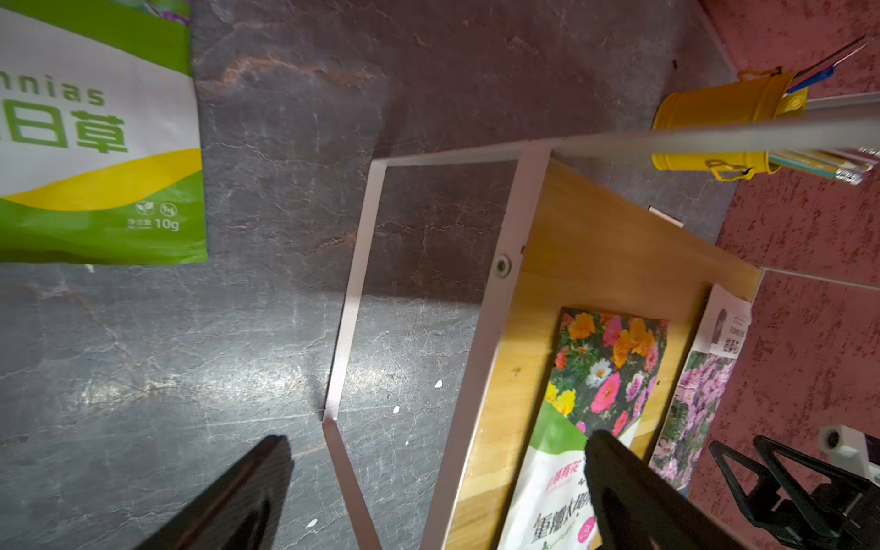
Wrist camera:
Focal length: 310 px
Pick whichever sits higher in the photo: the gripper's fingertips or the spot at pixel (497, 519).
In the photo, the gripper's fingertips appear higher than the spot at pixel (497, 519).
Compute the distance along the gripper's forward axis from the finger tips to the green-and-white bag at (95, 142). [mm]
Around 98 millimeters forward.
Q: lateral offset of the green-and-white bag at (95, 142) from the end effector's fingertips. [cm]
Something like 16.5 centimeters left.
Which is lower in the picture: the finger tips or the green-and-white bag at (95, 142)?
In the picture, the finger tips appear lower than the green-and-white bag at (95, 142).
